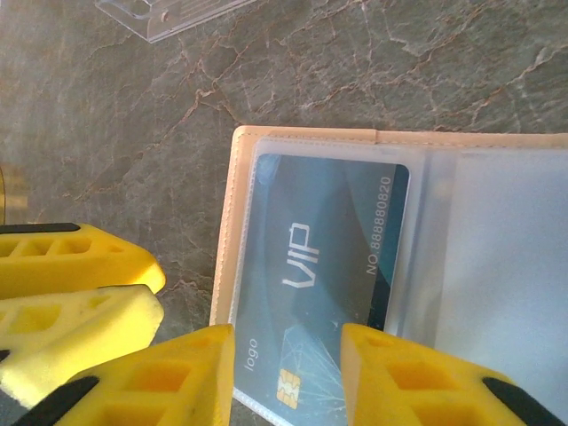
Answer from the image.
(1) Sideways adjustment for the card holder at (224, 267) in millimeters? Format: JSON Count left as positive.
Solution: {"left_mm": 27}
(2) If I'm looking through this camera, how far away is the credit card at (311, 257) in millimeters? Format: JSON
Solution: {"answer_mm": 108}
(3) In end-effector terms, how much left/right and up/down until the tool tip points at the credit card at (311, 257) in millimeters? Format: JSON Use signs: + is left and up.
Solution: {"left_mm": -7, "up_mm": 12}
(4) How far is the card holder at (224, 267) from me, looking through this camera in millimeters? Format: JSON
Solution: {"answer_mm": 146}
